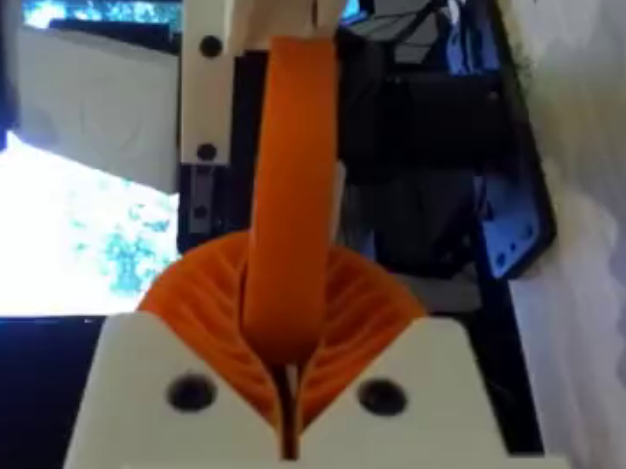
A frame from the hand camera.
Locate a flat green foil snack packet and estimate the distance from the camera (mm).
Not in frame.

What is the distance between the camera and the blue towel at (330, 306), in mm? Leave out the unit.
Not in frame.

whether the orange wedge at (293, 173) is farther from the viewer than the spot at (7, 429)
Nope.

